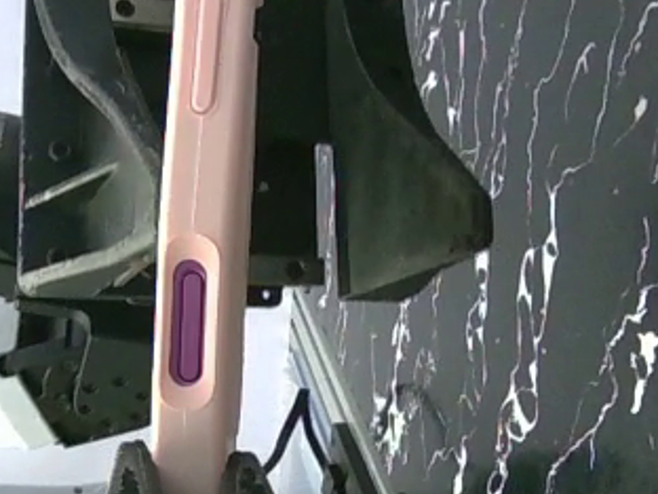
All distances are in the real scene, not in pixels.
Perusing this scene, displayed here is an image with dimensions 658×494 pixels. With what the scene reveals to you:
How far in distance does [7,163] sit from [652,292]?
0.218 m

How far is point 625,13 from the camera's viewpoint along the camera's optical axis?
27.6cm

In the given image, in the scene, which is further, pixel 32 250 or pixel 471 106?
pixel 471 106

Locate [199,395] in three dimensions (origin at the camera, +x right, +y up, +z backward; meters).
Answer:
(-0.020, -0.023, -0.124)

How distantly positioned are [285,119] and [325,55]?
0.024 metres

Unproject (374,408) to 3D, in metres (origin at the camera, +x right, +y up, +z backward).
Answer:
(0.029, -0.104, -0.534)

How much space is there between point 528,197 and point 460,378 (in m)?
0.101

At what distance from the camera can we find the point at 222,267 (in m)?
0.125

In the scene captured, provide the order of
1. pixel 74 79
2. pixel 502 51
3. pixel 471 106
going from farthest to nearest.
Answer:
pixel 471 106 → pixel 502 51 → pixel 74 79

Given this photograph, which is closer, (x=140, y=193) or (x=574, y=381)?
(x=140, y=193)

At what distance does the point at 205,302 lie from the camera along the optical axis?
0.408 ft

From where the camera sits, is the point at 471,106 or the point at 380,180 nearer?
the point at 380,180

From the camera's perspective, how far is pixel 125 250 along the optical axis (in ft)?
0.585

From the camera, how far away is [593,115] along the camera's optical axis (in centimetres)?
29.1

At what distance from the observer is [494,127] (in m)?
0.365

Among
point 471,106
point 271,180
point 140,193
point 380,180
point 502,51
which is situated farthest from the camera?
point 471,106

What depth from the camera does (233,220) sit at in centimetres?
12.6

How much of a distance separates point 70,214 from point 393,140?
8.6 centimetres

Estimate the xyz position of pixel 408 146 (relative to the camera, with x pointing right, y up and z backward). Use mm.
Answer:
(19, 24, -214)

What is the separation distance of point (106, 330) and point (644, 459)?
0.198 m

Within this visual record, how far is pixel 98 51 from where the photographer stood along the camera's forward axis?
20.6 cm

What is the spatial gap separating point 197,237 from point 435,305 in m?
0.316

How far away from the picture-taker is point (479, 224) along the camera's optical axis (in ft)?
0.605
